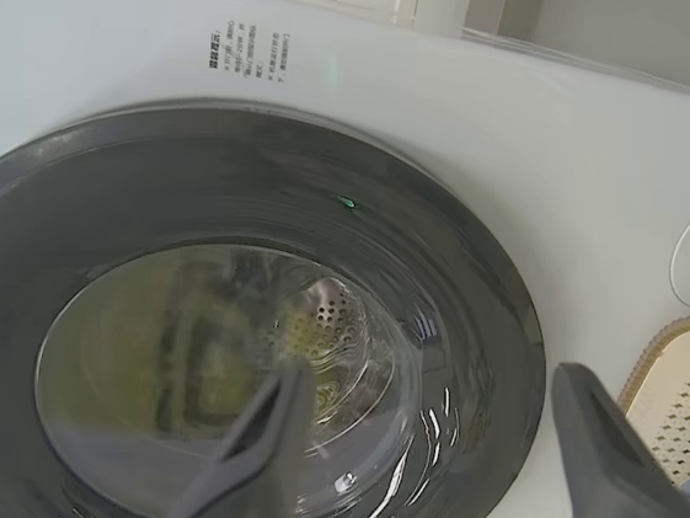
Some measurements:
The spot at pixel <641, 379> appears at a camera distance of 48 centimeters.
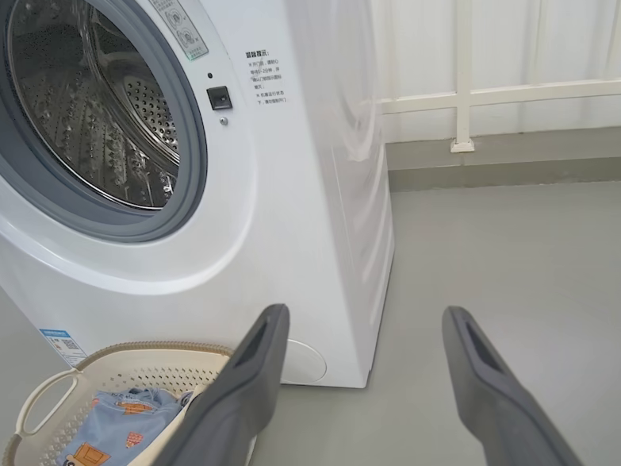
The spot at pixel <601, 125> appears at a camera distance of 123 centimeters.
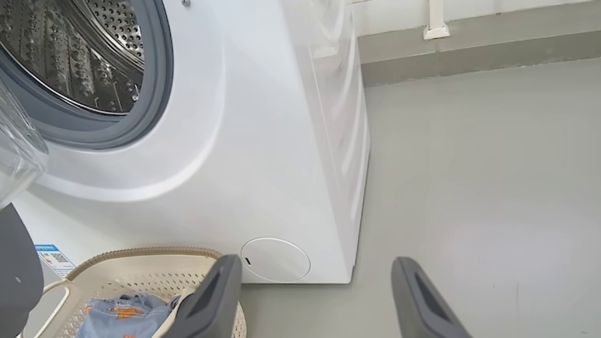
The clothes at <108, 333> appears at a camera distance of 50 centimeters.
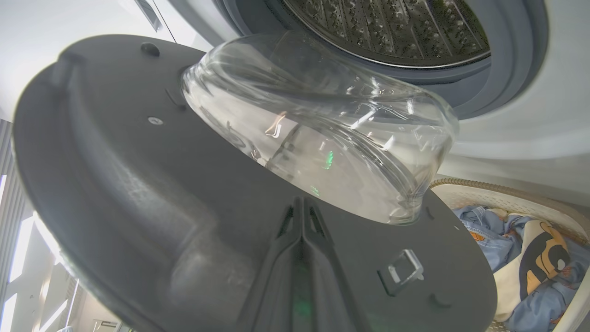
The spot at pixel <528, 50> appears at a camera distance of 15 centimeters.
